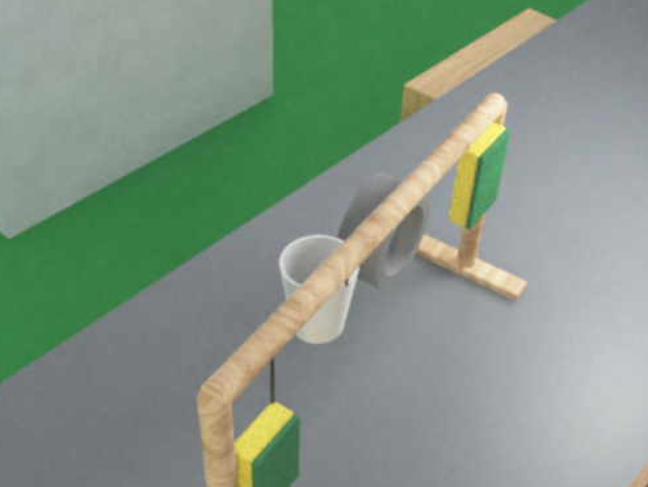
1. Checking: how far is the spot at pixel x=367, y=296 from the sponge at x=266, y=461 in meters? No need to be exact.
about 0.4 m
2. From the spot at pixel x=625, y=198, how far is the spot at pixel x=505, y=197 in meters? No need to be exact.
about 0.2 m
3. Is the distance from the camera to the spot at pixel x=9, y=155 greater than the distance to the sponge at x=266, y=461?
yes
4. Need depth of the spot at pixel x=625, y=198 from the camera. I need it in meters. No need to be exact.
about 1.2 m
